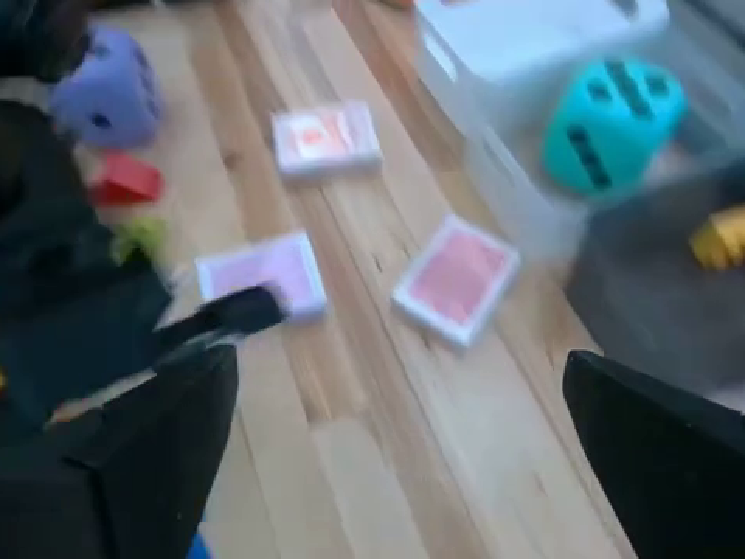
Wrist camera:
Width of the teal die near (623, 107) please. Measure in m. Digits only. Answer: 0.079
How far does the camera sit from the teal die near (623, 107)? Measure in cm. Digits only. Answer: 37.1
